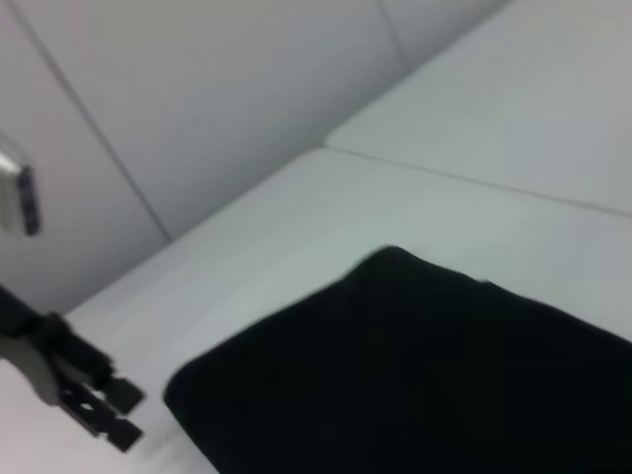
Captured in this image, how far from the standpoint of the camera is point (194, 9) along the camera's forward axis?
0.883m

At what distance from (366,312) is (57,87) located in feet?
1.573

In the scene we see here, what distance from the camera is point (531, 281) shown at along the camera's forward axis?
51.3cm

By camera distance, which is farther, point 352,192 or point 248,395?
point 352,192

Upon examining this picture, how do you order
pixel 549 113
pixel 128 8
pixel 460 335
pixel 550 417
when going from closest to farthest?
pixel 550 417 → pixel 460 335 → pixel 549 113 → pixel 128 8

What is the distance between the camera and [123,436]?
53.7 centimetres

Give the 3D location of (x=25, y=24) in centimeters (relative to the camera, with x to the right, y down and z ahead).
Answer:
(-30.2, -22.1, 81.7)

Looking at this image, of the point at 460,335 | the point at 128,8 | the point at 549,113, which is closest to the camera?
the point at 460,335

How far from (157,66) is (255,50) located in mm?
120

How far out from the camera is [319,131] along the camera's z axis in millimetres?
993

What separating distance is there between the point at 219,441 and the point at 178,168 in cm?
47.8

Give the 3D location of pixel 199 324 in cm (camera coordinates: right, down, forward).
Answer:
(-10.3, 7.8, 67.4)

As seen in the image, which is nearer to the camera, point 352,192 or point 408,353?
point 408,353

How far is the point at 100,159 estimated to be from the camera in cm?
88.5

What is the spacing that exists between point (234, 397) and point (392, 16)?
0.620 metres

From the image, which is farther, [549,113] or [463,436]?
[549,113]

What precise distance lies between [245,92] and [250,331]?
41.5cm

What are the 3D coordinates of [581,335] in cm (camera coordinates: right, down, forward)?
(16.0, 5.9, 44.7)

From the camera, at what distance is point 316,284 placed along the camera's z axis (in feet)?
2.096

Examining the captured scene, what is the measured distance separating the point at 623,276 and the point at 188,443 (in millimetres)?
317

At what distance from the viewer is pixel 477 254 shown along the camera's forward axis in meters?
0.569

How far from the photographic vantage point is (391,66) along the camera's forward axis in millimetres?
1011

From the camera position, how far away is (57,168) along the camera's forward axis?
2.852 feet
